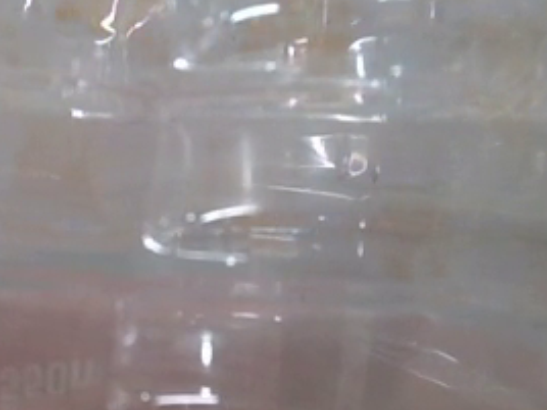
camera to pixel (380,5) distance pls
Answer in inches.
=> 14.0
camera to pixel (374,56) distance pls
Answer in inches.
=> 13.9
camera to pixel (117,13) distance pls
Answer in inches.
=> 12.7
